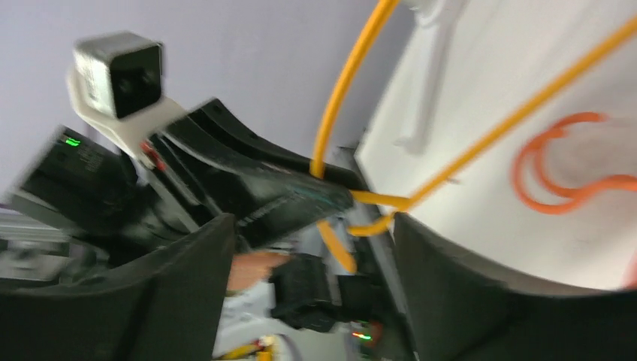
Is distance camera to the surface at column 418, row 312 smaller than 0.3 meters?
yes

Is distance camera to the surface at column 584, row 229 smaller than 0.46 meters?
yes

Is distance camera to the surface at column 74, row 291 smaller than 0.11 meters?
yes

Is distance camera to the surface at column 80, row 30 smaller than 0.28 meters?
no

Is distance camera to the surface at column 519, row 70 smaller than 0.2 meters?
no

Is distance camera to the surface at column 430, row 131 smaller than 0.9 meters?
yes

